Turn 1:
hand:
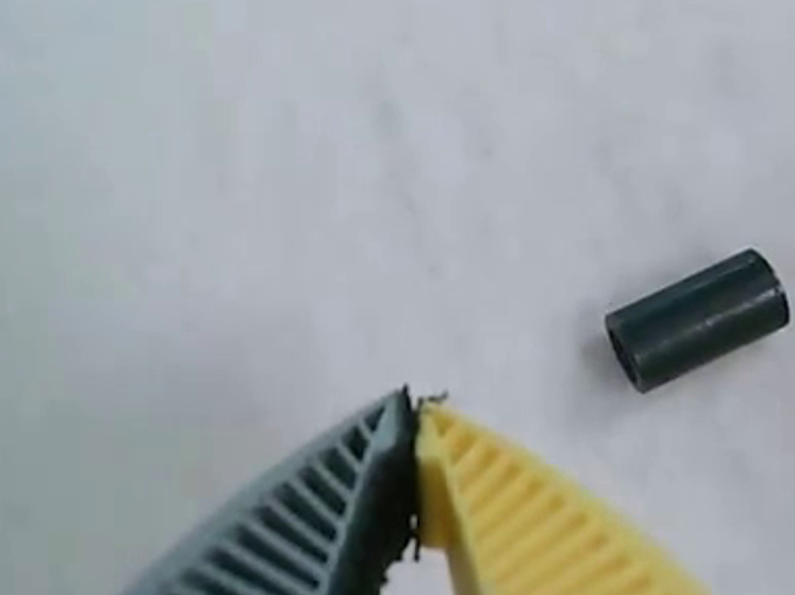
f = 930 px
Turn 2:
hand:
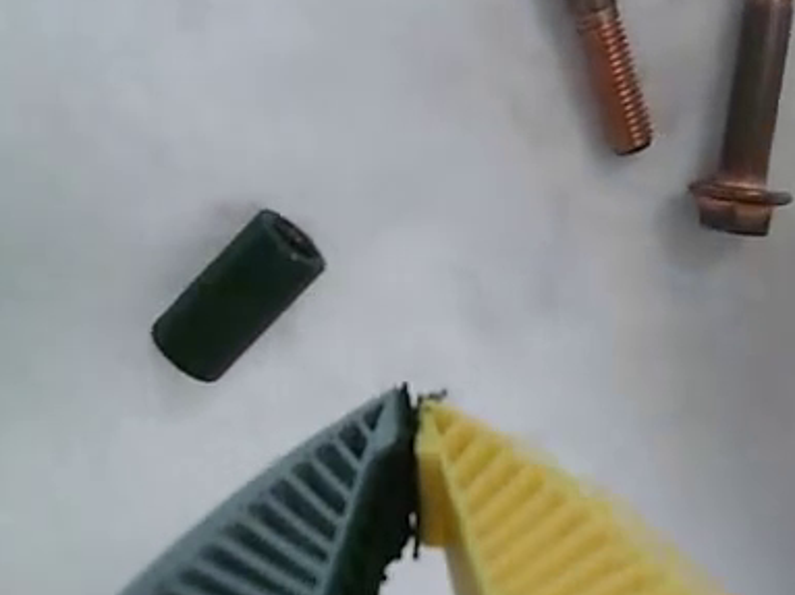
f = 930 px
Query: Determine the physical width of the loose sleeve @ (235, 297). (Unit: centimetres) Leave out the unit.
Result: 1.8
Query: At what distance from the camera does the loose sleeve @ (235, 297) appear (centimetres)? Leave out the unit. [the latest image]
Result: 19.3
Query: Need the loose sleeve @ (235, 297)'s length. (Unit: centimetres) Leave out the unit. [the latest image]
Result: 3.9
